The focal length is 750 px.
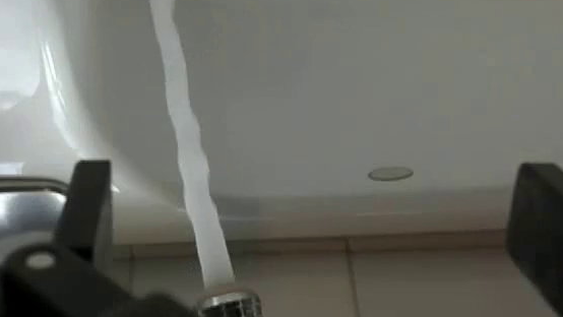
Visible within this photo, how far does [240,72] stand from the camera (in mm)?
593

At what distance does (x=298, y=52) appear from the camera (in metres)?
0.610

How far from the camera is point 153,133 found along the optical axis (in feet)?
1.656

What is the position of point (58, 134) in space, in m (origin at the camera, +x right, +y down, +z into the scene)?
(-0.140, -0.015, 0.454)

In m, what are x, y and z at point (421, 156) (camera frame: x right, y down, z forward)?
(0.094, -0.002, 0.538)

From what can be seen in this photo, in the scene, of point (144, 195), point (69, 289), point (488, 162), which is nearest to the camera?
point (69, 289)

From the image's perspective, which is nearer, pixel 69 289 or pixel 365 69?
pixel 69 289

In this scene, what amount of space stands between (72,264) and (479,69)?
1.721 feet

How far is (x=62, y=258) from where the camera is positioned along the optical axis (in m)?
0.114

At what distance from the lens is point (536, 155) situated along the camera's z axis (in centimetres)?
54.0

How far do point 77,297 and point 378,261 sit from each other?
44.8cm

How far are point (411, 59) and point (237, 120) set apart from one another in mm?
151

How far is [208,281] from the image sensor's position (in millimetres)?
382

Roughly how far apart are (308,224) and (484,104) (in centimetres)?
16.0

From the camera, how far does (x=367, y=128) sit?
556 mm

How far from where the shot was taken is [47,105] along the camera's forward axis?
438 millimetres

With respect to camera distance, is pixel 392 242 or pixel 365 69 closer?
pixel 392 242

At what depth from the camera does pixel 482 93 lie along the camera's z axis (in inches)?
22.79

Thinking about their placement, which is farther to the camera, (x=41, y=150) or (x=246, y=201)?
(x=246, y=201)

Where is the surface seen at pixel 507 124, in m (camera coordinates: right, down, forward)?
(0.157, -0.025, 0.559)

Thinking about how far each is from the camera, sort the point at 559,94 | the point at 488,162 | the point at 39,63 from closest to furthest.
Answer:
the point at 39,63 → the point at 488,162 → the point at 559,94

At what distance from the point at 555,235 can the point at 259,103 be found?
1.404ft

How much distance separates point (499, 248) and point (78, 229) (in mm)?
463
